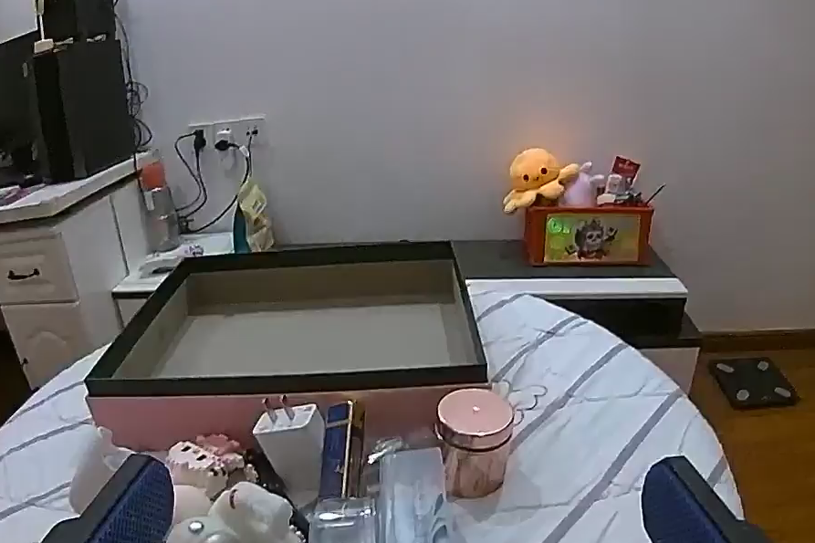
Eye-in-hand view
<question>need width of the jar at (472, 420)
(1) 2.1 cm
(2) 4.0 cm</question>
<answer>2</answer>
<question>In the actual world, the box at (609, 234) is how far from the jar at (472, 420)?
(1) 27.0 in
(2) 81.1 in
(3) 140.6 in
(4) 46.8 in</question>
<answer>4</answer>
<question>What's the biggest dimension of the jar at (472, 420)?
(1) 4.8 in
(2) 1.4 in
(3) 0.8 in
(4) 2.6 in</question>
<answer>4</answer>
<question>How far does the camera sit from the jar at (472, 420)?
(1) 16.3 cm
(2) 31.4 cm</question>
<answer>2</answer>
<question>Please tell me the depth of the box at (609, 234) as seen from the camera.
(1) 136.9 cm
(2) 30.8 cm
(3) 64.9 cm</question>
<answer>1</answer>
